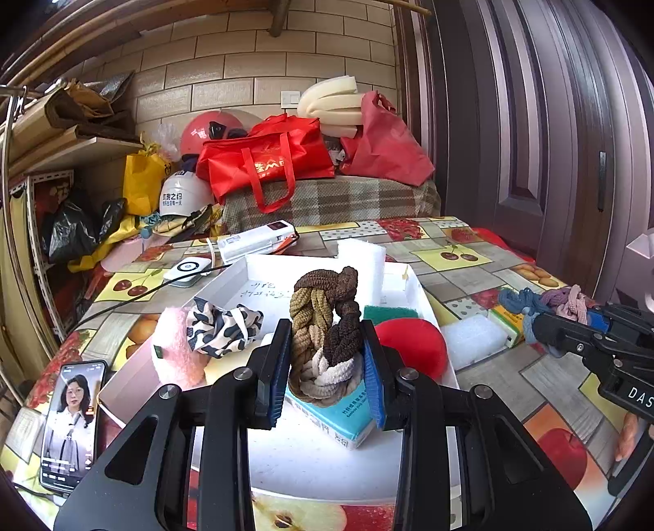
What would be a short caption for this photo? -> Robot gripper over a cluttered table
hey which is further back, the white tray at <414, 283> or the point at <413, 343> -> the white tray
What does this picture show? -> A black gripper reaches toward a braided bundle over a white tray of small items on a fruit-patterned tablecloth, with bags piled behind.
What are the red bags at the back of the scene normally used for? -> Carrying things
Tell me if point <322, 184> is nearer to the camera than 200 centimetres. True or false? -> true
In three-dimensional space, how far apart are the white tray at <414, 283> and the teal tissue pack at <331, 421>? A rough figure will do. Say it as you would aloud. -> twenty-one centimetres
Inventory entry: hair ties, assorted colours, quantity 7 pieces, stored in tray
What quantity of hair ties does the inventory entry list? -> 7 pieces
the leopard-print scrunchie at <223, 327> further from lens than the teal tissue pack at <331, 421>
True or false? -> true
